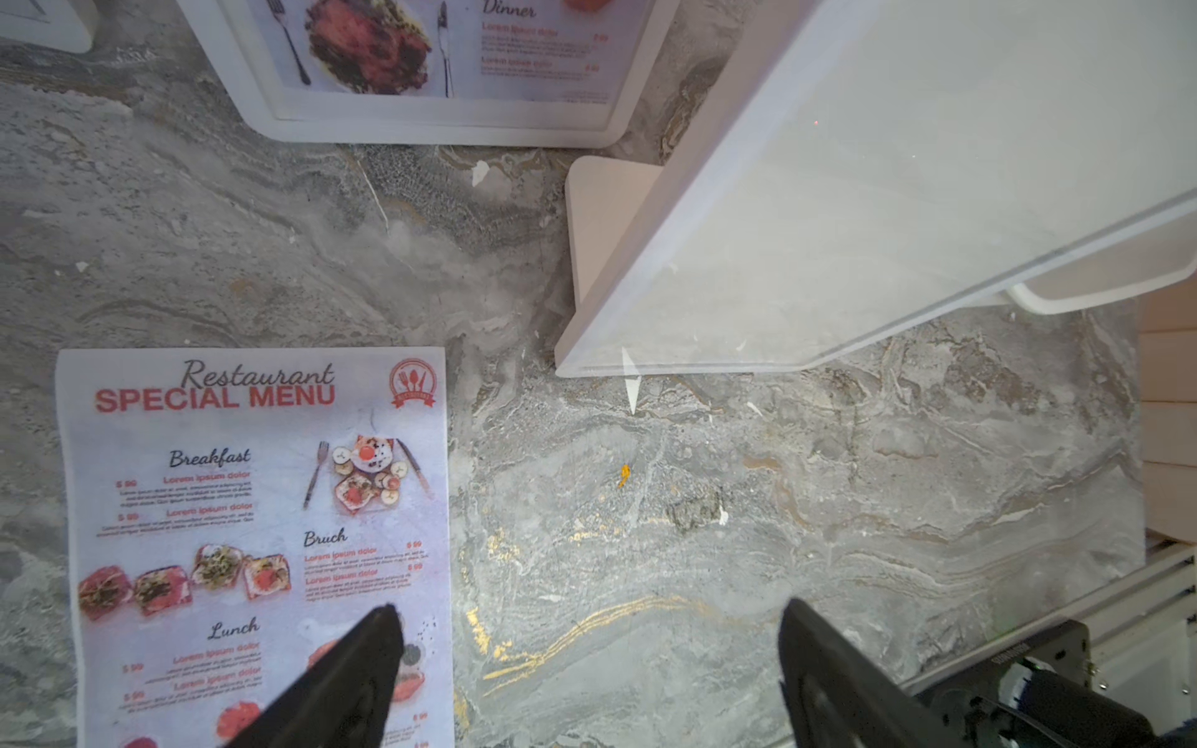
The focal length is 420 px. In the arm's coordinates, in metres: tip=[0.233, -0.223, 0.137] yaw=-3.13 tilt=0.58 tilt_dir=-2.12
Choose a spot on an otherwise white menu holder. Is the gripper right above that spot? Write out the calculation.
Otherwise white menu holder: pixel (916, 151)
Where the gripper would land: (507, 493)
Offset right in the image ≈ 0.066 m
Offset up in the image ≈ 0.097 m
Image right, in the arm's axes = (cos(yaw), sin(yaw)) = (cos(-3.13), sin(-3.13)) = (-1.000, -0.012)
Image up, in the arm's axes = (-sin(yaw), cos(yaw)) = (0.012, -1.000)
Move = offset right × image right + offset up × image up = 0.066 × (-1.000, -0.012) + 0.097 × (0.012, -1.000) = (-0.065, -0.098) m
Goal = tip + move = (0.233, -0.223) + (-0.065, -0.098) = (0.168, -0.321) m
Distance to move = √((-0.065)² + (-0.098)²) = 0.118 m
Lined up (within 0.02 m)? 0.118 ≥ 0.02, so no
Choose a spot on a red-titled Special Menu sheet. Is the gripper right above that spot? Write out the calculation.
Red-titled Special Menu sheet: pixel (259, 489)
Where the gripper would land: (507, 493)
Offset right in the image ≈ -0.104 m
Offset up in the image ≈ 0.009 m
Image right, in the arm's axes = (cos(yaw), sin(yaw)) = (cos(-3.13), sin(-3.13)) = (-1.000, -0.012)
Image up, in the arm's axes = (-sin(yaw), cos(yaw)) = (0.012, -1.000)
Move = offset right × image right + offset up × image up = -0.104 × (-1.000, -0.012) + 0.009 × (0.012, -1.000) = (0.104, -0.008) m
Goal = tip + move = (0.233, -0.223) + (0.104, -0.008) = (0.337, -0.231) m
Distance to move = √(0.104² + (-0.008)²) = 0.104 m
Lined up (within 0.02 m)? 0.104 ≥ 0.02, so no
